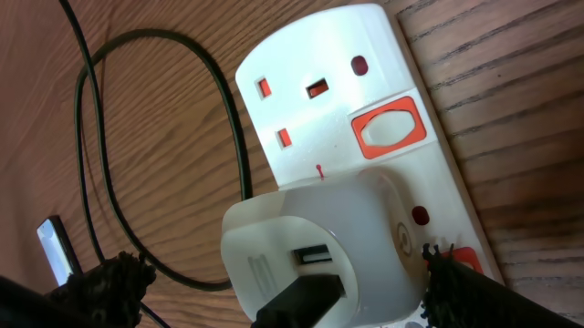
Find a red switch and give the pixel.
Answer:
[461,258]

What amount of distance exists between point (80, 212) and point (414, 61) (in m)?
0.35

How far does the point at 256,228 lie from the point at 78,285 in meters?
0.05

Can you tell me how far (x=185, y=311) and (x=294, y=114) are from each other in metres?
0.21

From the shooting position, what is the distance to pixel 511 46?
0.315 feet

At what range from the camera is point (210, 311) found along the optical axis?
0.733ft

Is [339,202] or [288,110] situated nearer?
[339,202]

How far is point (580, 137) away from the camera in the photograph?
0.09 meters

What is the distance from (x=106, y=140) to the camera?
0.25m

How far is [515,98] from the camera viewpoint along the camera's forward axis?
0.10 metres

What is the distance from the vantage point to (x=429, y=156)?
0.319 feet

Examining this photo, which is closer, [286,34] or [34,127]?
[286,34]

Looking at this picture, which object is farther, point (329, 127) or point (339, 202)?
point (329, 127)

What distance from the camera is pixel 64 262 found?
1.163 feet

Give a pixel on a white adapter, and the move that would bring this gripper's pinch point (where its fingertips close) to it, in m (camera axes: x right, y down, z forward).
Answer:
[309, 227], offset (0.006, -0.017, -0.013)

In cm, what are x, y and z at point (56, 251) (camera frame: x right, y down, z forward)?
(-28.9, 10.9, 36.3)

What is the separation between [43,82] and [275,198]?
0.33 meters

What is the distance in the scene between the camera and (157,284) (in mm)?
259

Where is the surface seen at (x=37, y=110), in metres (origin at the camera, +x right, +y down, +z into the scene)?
(-0.278, -0.058, 0.324)

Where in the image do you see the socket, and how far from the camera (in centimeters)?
(320, 55), 10.5 centimeters
